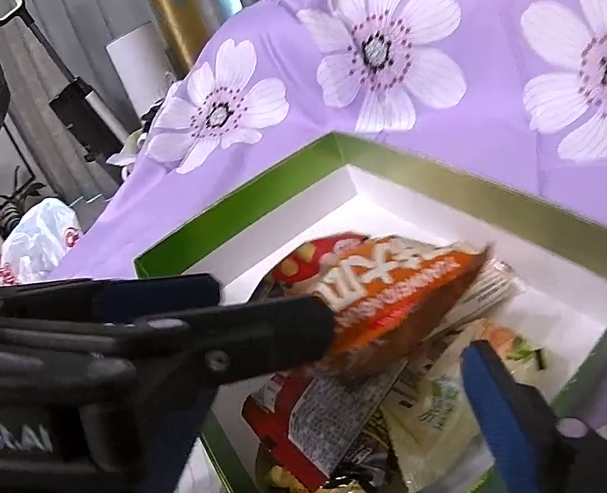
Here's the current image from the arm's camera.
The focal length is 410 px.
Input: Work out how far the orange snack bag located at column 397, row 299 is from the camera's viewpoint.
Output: 12.4 centimeters
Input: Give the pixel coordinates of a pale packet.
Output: column 436, row 417
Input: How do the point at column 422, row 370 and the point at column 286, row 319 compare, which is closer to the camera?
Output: the point at column 286, row 319
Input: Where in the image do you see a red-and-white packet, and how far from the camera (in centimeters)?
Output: column 318, row 411, 15.0 centimeters
